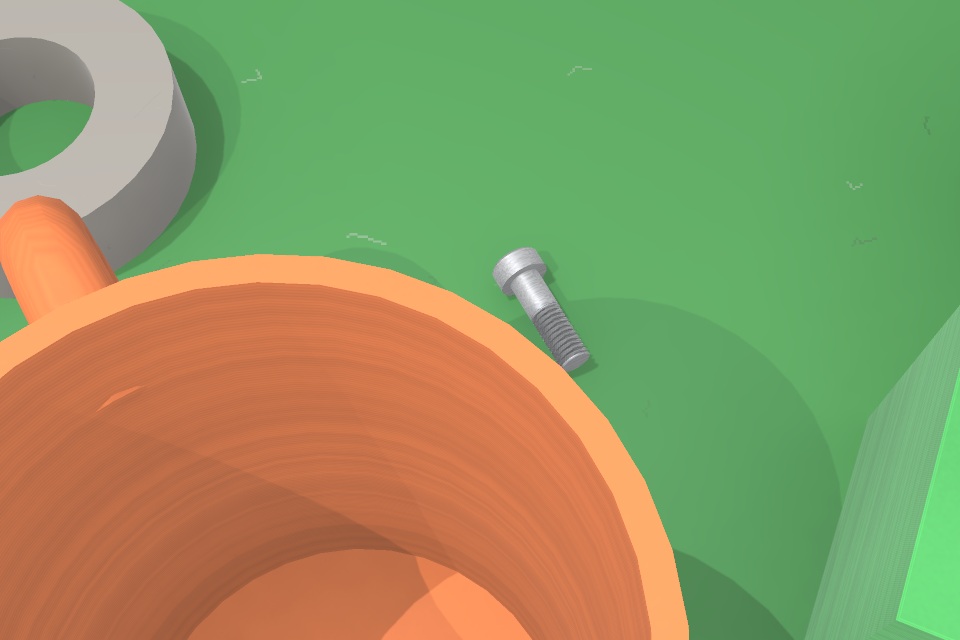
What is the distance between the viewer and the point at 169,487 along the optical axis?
13.8 centimetres

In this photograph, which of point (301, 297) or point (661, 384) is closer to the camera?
point (301, 297)

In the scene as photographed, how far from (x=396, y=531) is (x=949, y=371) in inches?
3.28

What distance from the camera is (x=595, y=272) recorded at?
21.2cm

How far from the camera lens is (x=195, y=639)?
17.7cm

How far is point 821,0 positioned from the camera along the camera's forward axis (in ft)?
0.797

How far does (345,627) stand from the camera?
178 mm

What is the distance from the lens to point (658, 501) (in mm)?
192

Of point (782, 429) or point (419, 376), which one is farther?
point (782, 429)

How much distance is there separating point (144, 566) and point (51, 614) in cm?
1.9

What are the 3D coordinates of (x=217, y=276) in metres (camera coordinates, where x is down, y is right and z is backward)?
(-0.004, -0.024, -0.104)

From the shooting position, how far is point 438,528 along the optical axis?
0.539 feet

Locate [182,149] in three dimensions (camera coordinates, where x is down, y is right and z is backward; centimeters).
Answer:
(-3.3, -5.7, -21.5)

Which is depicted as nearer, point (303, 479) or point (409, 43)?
point (303, 479)

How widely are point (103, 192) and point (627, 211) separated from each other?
0.097 metres

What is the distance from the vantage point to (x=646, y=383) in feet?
0.662
